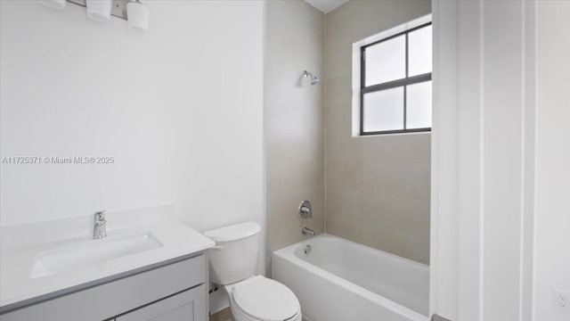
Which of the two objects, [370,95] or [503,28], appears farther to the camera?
[370,95]

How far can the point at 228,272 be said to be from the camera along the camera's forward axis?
61.9 inches

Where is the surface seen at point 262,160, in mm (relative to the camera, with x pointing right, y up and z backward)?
(-189, 4, -2047)

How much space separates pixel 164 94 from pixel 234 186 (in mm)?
791

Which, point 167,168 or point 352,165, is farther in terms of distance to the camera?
point 352,165

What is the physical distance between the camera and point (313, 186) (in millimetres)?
2475

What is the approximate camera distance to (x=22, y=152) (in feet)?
3.71

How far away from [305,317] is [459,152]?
1635 millimetres

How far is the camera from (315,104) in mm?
2471

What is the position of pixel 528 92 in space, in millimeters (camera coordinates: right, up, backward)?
(612, 171, -617)

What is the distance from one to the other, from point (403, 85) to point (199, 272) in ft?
6.94

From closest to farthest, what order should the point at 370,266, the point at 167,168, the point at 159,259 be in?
the point at 159,259, the point at 167,168, the point at 370,266

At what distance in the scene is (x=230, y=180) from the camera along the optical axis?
6.08 feet

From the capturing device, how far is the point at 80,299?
87 cm

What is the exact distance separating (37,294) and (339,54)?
2.57 meters

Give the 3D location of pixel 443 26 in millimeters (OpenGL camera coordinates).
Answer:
(468, 395, -724)

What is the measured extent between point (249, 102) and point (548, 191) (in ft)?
5.64

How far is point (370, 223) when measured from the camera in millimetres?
2238

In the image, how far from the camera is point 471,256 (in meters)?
0.68

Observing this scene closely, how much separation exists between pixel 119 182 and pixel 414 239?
2110 mm

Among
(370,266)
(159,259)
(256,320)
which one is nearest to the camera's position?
(159,259)

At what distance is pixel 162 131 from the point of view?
1526 mm

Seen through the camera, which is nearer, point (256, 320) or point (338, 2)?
point (256, 320)
